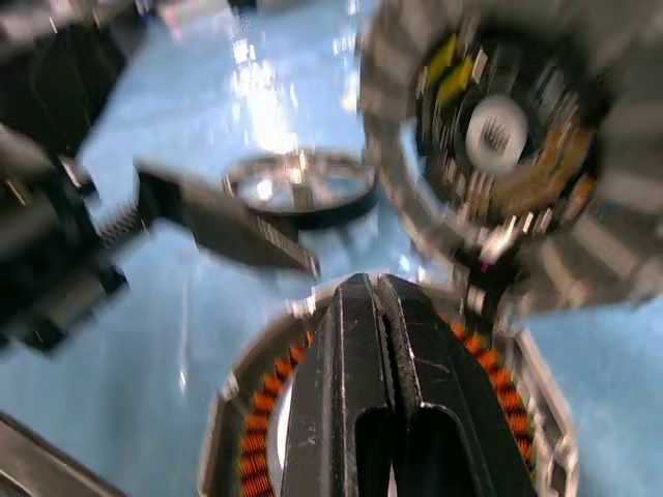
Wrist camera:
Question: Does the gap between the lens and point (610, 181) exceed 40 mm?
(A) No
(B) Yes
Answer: B

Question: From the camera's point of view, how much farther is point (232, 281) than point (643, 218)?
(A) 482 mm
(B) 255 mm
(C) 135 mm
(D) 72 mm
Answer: C

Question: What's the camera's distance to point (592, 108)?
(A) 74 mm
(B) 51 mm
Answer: A

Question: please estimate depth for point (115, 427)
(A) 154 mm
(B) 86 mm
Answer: A

